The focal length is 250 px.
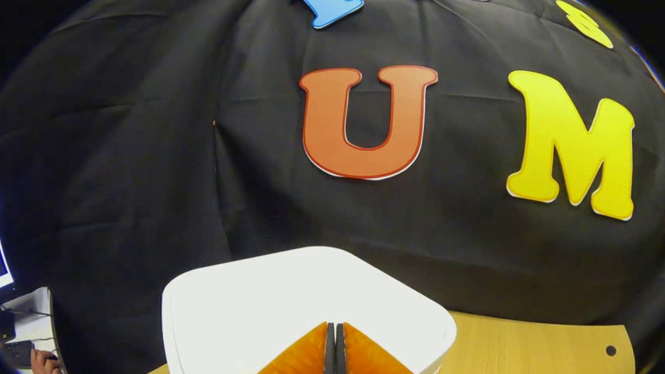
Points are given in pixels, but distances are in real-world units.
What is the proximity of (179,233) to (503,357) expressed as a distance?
35.06 inches

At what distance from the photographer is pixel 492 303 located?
40.4cm

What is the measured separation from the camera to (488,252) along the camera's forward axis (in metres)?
0.407

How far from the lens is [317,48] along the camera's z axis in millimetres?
557

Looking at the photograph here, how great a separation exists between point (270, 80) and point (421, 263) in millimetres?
638

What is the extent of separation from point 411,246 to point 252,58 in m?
0.716

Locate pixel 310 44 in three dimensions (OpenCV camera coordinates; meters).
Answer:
(-0.061, -0.437, 0.566)

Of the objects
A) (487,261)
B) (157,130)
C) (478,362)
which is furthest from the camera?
(157,130)

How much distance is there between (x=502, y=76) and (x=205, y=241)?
0.917m

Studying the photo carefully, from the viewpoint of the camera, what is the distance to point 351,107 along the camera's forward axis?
1.715 feet

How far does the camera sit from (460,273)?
1.429 ft

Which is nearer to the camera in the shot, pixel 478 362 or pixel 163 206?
pixel 478 362

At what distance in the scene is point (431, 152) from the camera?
1.492 ft

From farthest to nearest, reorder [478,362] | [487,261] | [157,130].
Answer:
[157,130] → [487,261] → [478,362]

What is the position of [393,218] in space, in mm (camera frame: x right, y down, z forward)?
(125, 70, 496)

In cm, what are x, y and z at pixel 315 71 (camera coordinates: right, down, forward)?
(-4.2, -32.7, 55.7)

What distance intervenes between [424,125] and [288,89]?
352 millimetres

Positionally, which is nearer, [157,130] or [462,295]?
[462,295]

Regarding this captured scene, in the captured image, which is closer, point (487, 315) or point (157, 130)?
point (487, 315)

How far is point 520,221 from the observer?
37.5cm

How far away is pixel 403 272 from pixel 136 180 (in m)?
0.746

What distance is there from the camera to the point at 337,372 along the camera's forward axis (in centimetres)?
7.9

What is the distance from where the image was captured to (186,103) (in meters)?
0.613
